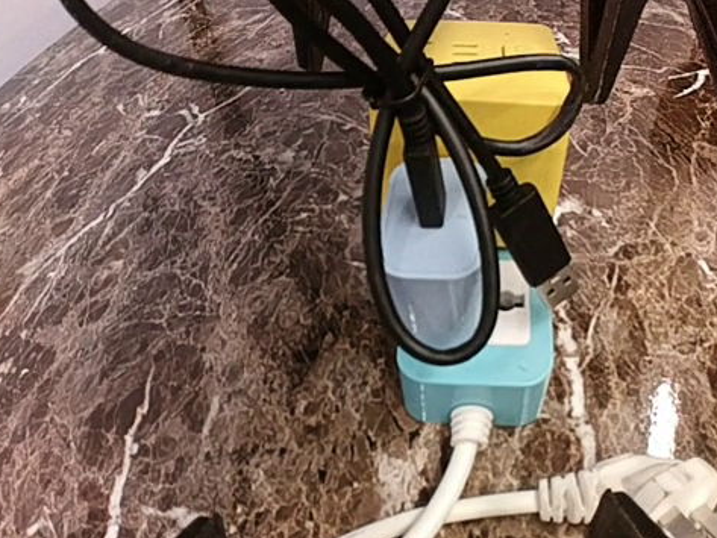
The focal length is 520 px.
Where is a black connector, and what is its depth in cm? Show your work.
Location: (520, 218)
Edges: (510, 251), (556, 226)
Size in the image = √((556 − 510)² + (251 − 226)²) = 52 px
Physical size ≈ 1.4 cm
Distance from the camera = focal length × physical size / size in the image = 520 × 1.4 / 52 = 14.0 cm
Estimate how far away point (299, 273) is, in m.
0.226
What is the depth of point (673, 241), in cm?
20.9
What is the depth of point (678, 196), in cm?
22.5
